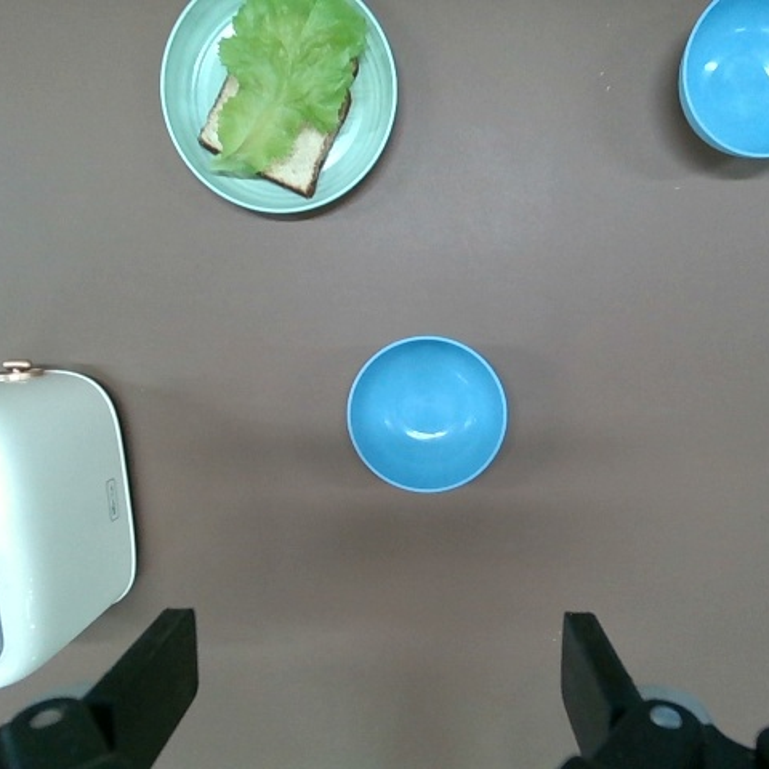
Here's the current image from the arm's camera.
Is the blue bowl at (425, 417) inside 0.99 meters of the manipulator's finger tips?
yes

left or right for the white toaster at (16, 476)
left

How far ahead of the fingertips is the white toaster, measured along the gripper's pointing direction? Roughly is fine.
0.27 meters

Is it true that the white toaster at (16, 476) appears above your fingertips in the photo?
yes

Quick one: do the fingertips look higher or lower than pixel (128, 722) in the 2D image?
higher

